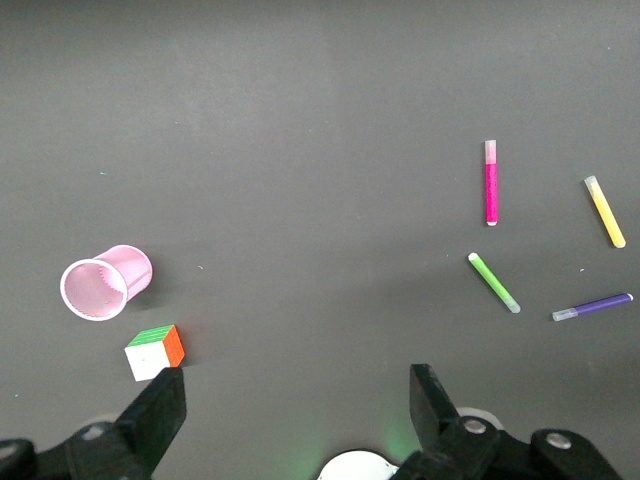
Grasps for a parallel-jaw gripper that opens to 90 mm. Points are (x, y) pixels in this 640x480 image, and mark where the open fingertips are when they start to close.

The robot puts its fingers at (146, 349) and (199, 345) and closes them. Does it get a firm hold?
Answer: No

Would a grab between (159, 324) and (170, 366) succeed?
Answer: Yes

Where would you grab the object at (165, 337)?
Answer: [[149, 326], [162, 374]]

